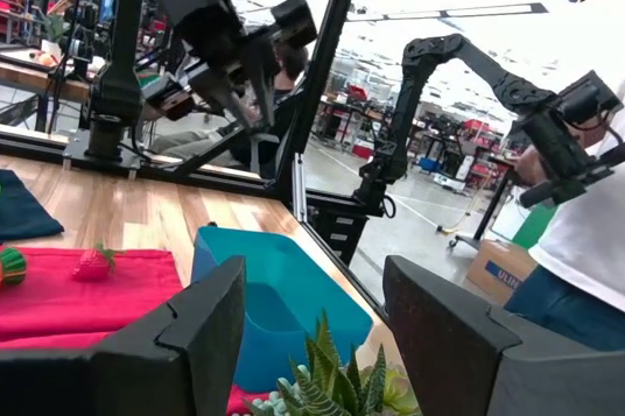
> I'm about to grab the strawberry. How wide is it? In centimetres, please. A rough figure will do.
roughly 3 centimeters
